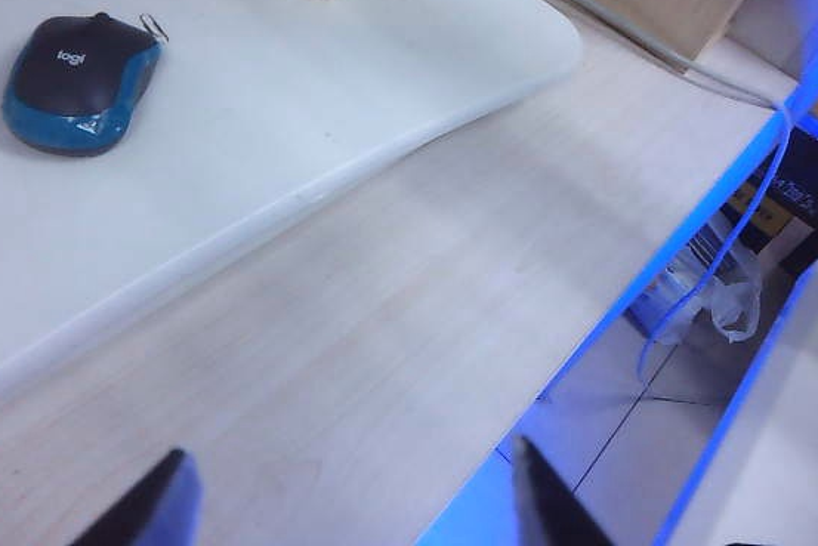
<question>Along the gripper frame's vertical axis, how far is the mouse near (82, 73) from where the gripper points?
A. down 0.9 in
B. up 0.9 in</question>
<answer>A. down 0.9 in</answer>
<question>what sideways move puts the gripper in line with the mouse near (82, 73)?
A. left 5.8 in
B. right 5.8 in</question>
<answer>A. left 5.8 in</answer>
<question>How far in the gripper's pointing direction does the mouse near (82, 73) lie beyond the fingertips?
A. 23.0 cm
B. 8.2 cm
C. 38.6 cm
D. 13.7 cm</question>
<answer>A. 23.0 cm</answer>
